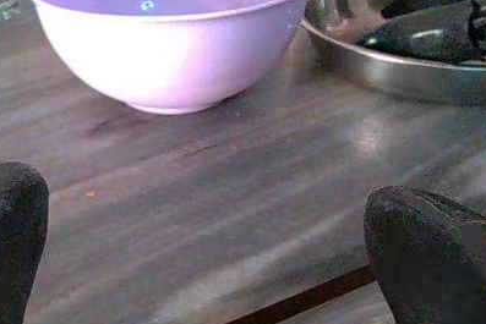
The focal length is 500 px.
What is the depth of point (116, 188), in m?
0.206
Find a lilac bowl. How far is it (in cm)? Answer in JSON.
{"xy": [165, 28], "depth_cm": 19.4}
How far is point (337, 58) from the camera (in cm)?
25.5
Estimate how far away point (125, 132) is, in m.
0.243
